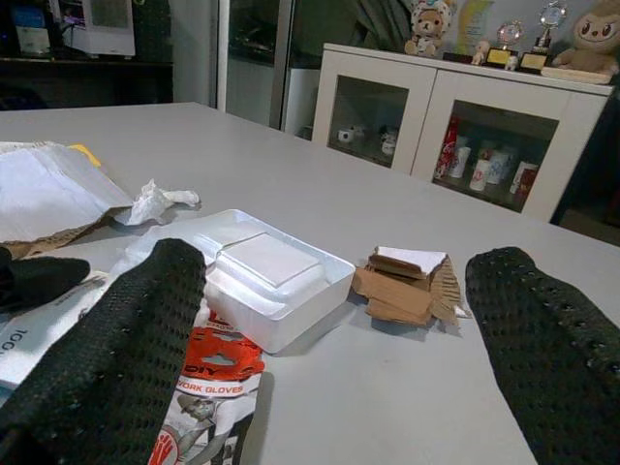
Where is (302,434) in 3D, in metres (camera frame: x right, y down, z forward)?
(-0.003, 0.114, 0.216)

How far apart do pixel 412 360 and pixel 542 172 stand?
768 millimetres

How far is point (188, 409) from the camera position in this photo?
21.9 centimetres

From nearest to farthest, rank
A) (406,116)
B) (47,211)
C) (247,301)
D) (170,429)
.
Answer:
(170,429), (247,301), (47,211), (406,116)

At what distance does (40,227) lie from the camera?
341mm

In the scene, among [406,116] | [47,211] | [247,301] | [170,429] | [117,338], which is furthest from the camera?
[406,116]

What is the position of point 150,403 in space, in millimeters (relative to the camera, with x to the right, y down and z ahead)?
(-28, 30, 68)

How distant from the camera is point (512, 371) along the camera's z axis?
81 mm

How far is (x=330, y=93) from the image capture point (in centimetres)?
113.5

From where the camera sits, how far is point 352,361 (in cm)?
27.1

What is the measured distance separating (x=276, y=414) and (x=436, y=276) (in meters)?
0.19

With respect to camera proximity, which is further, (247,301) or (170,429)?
(247,301)

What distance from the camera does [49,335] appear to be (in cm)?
22.2

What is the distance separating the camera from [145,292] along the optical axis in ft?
0.23

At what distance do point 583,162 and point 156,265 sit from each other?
978 mm

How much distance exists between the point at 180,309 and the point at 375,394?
200 mm

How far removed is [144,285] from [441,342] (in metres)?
0.28

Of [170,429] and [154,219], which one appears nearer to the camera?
[170,429]

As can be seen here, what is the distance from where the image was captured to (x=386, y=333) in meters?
0.30

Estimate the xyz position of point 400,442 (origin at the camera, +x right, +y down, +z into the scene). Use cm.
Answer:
(5.3, 12.1, 22.0)

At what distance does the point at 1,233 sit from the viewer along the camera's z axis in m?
0.32

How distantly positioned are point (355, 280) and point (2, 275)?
0.24 meters
